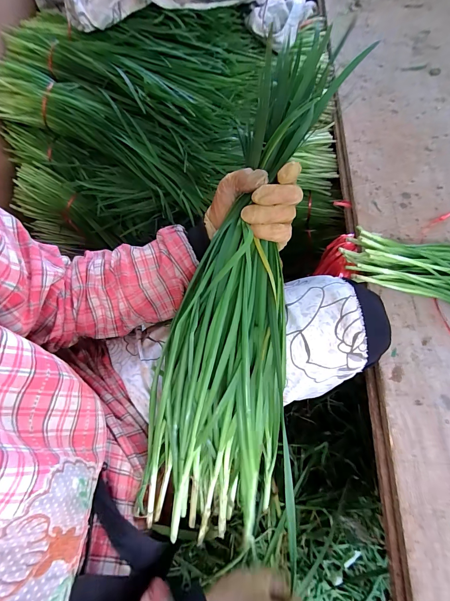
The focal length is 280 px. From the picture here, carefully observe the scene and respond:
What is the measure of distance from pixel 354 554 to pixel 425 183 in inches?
23.96

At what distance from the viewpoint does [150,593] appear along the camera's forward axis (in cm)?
24.5

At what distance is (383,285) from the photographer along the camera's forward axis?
36.5 cm

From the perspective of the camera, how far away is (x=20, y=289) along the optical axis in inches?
8.42

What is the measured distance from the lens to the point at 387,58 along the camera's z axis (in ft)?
1.990

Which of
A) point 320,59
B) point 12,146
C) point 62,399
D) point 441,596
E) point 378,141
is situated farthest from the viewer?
point 320,59

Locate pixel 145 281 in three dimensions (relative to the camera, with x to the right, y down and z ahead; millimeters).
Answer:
(-86, -21, 308)

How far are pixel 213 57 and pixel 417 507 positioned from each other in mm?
777

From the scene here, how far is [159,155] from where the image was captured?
1.742ft

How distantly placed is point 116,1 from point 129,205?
40.4 cm

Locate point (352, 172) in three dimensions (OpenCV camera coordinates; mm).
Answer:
(210, -210, 467)

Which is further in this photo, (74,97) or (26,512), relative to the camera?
(74,97)

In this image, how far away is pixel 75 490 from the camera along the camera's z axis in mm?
206

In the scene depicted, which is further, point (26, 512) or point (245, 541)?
point (245, 541)

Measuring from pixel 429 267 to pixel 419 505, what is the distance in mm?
263

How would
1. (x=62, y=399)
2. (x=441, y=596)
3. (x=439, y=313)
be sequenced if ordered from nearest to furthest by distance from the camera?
(x=62, y=399) < (x=441, y=596) < (x=439, y=313)

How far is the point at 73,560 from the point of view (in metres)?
0.204

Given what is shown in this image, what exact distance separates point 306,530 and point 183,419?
337 millimetres

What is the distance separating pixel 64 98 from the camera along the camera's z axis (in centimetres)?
51.6

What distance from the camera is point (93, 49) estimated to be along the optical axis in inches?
21.68

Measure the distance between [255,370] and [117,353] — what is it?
171mm

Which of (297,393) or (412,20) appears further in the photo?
(412,20)

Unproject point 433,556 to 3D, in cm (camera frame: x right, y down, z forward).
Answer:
(19.3, 23.7, 26.3)
